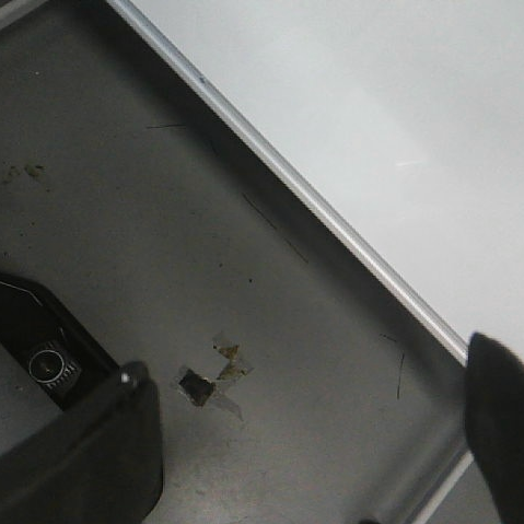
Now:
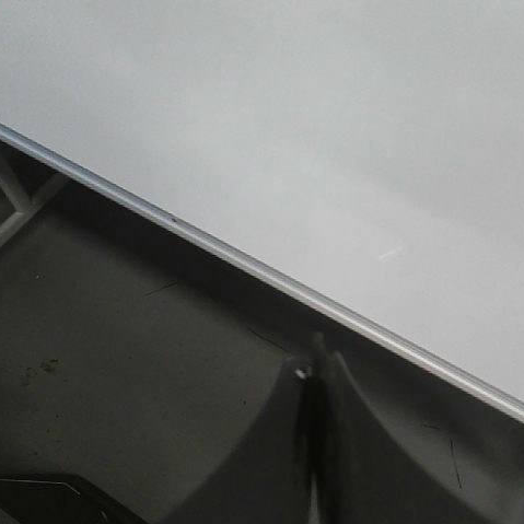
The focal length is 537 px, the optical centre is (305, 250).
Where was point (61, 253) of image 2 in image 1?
[68, 53]
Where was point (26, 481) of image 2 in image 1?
out of view
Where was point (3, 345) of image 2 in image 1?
out of view
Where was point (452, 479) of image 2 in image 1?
[392, 388]
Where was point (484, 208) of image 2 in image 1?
out of view
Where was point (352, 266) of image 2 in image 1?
[383, 198]
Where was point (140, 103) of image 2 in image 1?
out of view
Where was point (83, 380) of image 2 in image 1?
[66, 195]
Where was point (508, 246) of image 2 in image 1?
out of view
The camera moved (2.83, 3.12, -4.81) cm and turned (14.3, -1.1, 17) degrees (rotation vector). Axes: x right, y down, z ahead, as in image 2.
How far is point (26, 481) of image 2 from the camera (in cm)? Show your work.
Same point in image 1: out of view, so can't triangulate
Depth by eye ≈ 87.9 cm
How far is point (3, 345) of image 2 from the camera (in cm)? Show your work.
Same point in image 1: out of view, so can't triangulate
Depth by eye ≈ 112.6 cm
